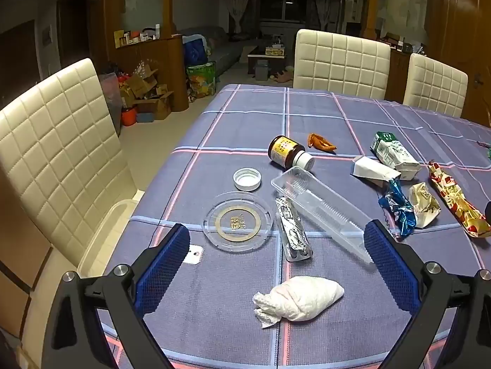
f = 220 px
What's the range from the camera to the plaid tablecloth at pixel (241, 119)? Around 0.49 meters
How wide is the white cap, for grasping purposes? Around 0.04 meters
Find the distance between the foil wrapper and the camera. Around 0.23 meters
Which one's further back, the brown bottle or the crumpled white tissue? The brown bottle
